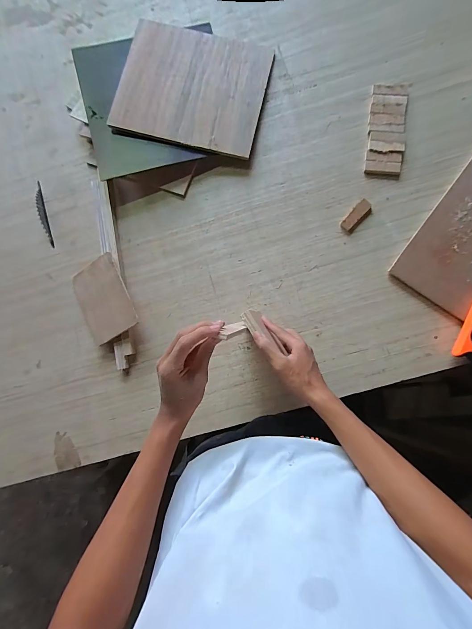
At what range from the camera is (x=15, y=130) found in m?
0.64

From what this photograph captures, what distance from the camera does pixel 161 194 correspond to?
0.61m

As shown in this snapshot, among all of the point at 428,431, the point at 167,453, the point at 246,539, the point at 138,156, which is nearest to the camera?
the point at 246,539

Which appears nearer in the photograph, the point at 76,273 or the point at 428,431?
the point at 76,273

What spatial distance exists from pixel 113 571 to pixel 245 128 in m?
0.73

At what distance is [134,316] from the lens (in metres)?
0.57

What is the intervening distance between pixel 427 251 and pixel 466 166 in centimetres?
18.4

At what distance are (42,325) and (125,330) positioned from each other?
0.602 feet

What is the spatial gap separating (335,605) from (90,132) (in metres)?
0.80

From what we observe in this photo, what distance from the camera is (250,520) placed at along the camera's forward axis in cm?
30.5

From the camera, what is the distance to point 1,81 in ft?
2.15

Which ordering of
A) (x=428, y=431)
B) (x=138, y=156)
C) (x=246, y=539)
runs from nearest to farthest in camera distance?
(x=246, y=539) → (x=138, y=156) → (x=428, y=431)

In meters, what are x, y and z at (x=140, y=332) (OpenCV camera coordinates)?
(-0.190, 0.035, 0.579)

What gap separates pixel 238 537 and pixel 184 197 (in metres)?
0.57

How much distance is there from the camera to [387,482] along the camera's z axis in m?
0.35

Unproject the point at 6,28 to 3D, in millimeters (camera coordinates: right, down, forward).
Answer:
(-530, -659, 667)

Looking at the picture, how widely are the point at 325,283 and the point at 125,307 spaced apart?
398 millimetres

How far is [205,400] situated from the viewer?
56.4cm

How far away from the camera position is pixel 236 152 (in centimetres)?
58.6

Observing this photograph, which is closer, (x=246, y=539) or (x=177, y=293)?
(x=246, y=539)

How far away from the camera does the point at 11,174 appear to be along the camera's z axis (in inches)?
24.95

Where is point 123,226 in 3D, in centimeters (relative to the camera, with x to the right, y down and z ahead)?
(-23.5, -18.4, 60.6)

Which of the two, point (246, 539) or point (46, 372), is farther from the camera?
point (46, 372)
